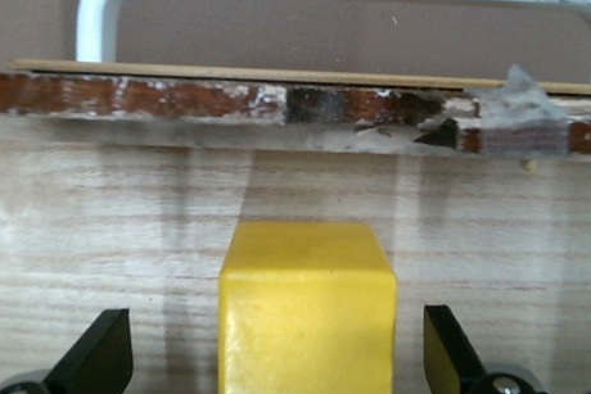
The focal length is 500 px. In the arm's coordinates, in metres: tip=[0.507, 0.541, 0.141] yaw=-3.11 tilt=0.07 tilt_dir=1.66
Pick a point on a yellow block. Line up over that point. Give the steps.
Yellow block: at (308, 290)
Going straight down, the gripper lands at: (277, 316)
Offset right in the image ≈ 0.011 m
Offset up in the image ≈ 0.023 m
Image right, in the arm's axes = (cos(yaw), sin(yaw)) = (cos(-3.11), sin(-3.11)) = (-1.000, -0.032)
Image up, in the arm's axes = (-sin(yaw), cos(yaw)) = (0.032, -1.000)
Move = offset right × image right + offset up × image up = 0.011 × (-1.000, -0.032) + 0.023 × (0.032, -1.000) = (-0.010, -0.023) m
Goal = tip + move = (0.507, 0.541) + (-0.010, -0.023) = (0.497, 0.518) m
Length of the move = √((-0.010)² + (-0.023)²) = 0.025 m
Lined up before moving (within 0.02 m)? 0.025 ≥ 0.02, so no
